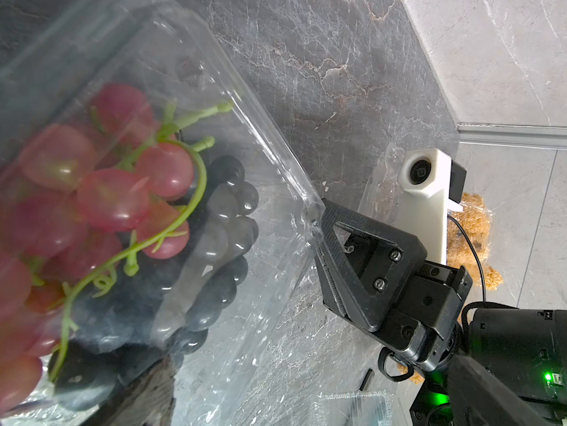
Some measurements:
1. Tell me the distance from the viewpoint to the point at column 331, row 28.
9.1in
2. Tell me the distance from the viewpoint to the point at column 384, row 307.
6.3in
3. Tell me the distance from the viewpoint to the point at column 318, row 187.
10.3in
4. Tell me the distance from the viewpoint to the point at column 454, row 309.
6.1in
